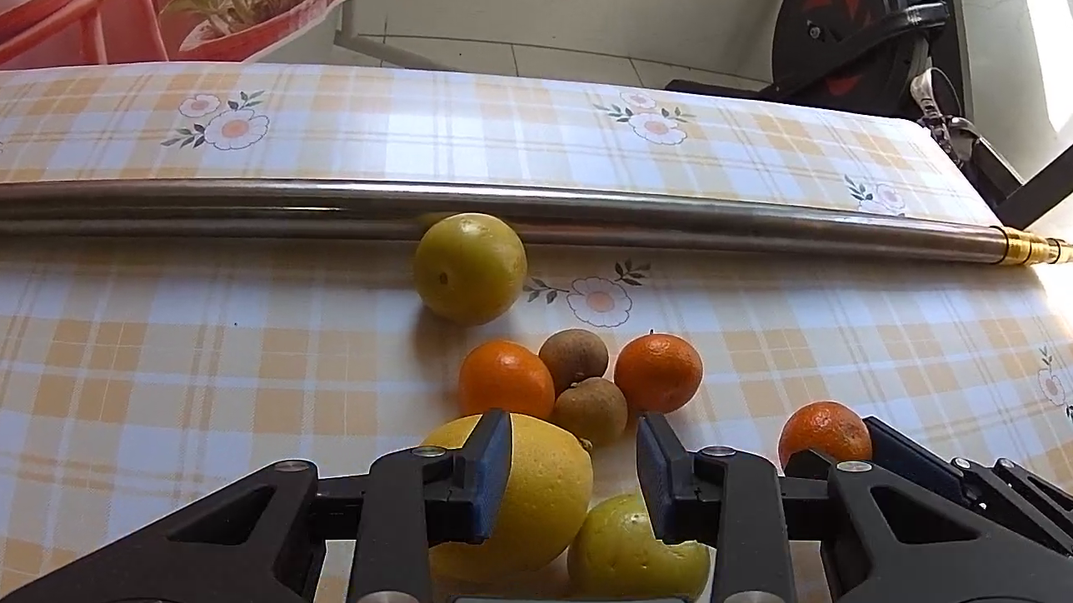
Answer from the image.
Can you tell me whether the big lemon at pixel <541, 505> or the long metal pole is closer to the camera? Reply in plain English.
Checking the big lemon at pixel <541, 505> against the long metal pole, the one with less depth is the big lemon.
Give me the depth of the table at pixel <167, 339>. Give it in mm. Reply in plain English.
The z-distance from the camera to the table is 223 mm.
Is the exercise bike or is the smaller lemon at pixel <625, 555> the farther one from the camera? Reply in plain English.
Depth comparison of the exercise bike and the smaller lemon at pixel <625, 555>: the farther is the exercise bike.
Planning a pinch grasp: is the round yellow fruit narrower than the 67 mm finger gap? (Y/N)
Y.
